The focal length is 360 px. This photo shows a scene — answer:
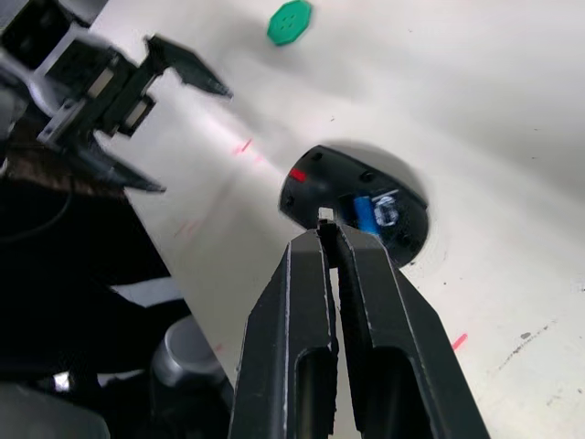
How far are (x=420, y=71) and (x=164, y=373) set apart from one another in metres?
0.421

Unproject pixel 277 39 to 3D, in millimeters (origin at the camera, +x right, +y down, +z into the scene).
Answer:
(-12, -157, 320)

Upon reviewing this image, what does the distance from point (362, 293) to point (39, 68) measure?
24.9cm

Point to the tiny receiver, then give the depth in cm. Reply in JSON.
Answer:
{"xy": [324, 214], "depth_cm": 10.7}

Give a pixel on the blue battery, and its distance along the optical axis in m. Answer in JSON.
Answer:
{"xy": [363, 210], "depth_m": 0.213}

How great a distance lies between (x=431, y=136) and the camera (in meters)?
0.225

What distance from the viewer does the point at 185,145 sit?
35.3 cm

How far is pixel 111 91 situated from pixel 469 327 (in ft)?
0.837

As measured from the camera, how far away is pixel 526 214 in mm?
187

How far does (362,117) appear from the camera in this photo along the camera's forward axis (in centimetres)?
25.6

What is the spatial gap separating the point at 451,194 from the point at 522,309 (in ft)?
0.235

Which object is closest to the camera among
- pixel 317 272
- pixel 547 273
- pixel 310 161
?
pixel 317 272

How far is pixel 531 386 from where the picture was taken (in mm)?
166

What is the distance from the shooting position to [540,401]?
0.163 m

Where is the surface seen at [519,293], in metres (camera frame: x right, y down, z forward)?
(0.116, 0.040, 0.179)

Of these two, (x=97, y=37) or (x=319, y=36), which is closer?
(x=97, y=37)

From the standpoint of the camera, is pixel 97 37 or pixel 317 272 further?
pixel 97 37

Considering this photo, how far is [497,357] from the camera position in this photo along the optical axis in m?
0.176

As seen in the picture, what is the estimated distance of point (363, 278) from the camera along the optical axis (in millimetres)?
70
